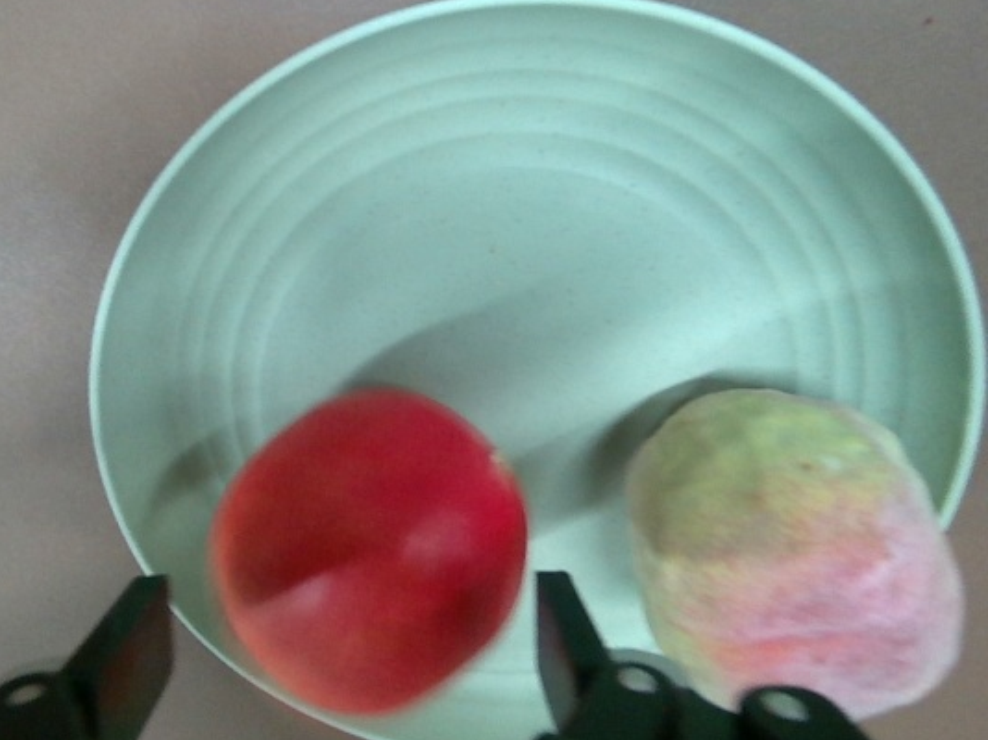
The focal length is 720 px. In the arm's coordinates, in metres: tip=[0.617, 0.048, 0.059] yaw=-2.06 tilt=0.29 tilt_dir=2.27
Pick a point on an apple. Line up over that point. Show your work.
Apple: at (369, 546)
Going straight down, the gripper lands at: (353, 598)
Offset right in the picture ≈ 0.003 m
Offset up in the picture ≈ 0.014 m
Picture right, in the arm's axes = (cos(yaw), sin(yaw)) = (cos(-2.06), sin(-2.06)) = (-0.470, -0.883)
Picture up, in the arm's axes = (-sin(yaw), cos(yaw)) = (0.883, -0.470)
Move = offset right × picture right + offset up × picture up = 0.003 × (-0.470, -0.883) + 0.014 × (0.883, -0.470) = (0.011, -0.009) m
New position = tip + move = (0.617, 0.048) + (0.011, -0.009) = (0.628, 0.039) m
Distance to move = √(0.011² + (-0.009)²) = 0.014 m
Lined up to begin with (within 0.02 m)? 0.014 < 0.02, so yes
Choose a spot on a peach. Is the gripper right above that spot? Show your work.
Peach: at (785, 546)
Going straight down, the gripper lands at: (353, 598)
Offset right in the picture ≈ 0.092 m
Offset up in the picture ≈ 0.018 m
Picture right, in the arm's axes = (cos(yaw), sin(yaw)) = (cos(-2.06), sin(-2.06)) = (-0.470, -0.883)
Picture up, in the arm's axes = (-sin(yaw), cos(yaw)) = (0.883, -0.470)
Move = offset right × picture right + offset up × picture up = 0.092 × (-0.470, -0.883) + 0.018 × (0.883, -0.470) = (-0.027, -0.090) m
New position = tip + move = (0.617, 0.048) + (-0.027, -0.090) = (0.590, -0.042) m
Distance to move = √((-0.027)² + (-0.090)²) = 0.094 m
Lined up (within 0.02 m)? 0.094 ≥ 0.02, so no
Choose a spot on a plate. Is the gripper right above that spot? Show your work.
Plate: at (544, 206)
Going straight down, the gripper lands at: (353, 598)
Offset right in the picture ≈ 0.043 m
Offset up in the picture ≈ 0.078 m
Picture right, in the arm's axes = (cos(yaw), sin(yaw)) = (cos(-2.06), sin(-2.06)) = (-0.470, -0.883)
Picture up, in the arm's axes = (-sin(yaw), cos(yaw)) = (0.883, -0.470)
Move = offset right × picture right + offset up × picture up = 0.043 × (-0.470, -0.883) + 0.078 × (0.883, -0.470) = (0.049, -0.075) m
New position = tip + move = (0.617, 0.048) + (0.049, -0.075) = (0.666, -0.027) m
Distance to move = √(0.049² + (-0.075)²) = 0.090 m
Lined up (within 0.02 m)? 0.090 ≥ 0.02, so no
